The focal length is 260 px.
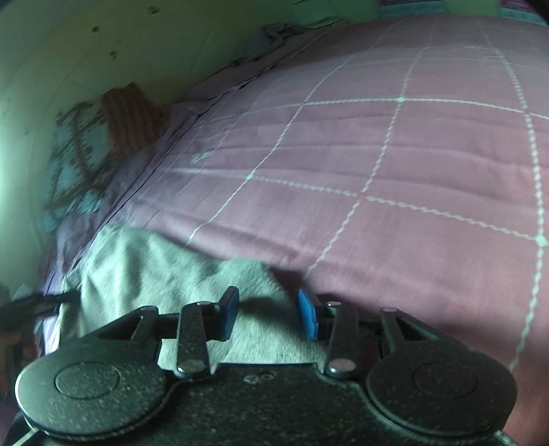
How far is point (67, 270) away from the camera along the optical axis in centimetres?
44.8

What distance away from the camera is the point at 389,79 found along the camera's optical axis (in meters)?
0.29

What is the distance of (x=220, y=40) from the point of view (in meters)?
0.94

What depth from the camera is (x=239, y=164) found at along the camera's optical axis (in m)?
0.34

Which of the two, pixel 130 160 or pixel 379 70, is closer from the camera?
pixel 379 70

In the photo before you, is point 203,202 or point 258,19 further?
point 258,19

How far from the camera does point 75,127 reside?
56.0 cm

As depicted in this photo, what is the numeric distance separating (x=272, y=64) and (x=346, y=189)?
0.73m

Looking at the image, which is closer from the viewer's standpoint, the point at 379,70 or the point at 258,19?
the point at 379,70

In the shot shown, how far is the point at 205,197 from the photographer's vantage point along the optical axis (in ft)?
1.10

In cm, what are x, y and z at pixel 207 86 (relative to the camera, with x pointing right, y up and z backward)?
(-20.9, 49.5, -73.5)

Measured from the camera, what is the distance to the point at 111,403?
0.121 feet

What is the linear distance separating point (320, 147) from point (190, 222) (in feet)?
0.59

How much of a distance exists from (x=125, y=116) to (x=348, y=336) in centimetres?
78.1

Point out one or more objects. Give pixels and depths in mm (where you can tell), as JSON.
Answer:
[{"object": "pants", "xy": [154, 268], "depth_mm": 245}, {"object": "pale wall", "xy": [69, 51]}]

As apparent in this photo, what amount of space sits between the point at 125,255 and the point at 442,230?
1.097 feet

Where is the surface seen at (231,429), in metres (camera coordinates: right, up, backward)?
(-0.007, -0.038, -0.038)

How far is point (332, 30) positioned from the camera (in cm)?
83.3
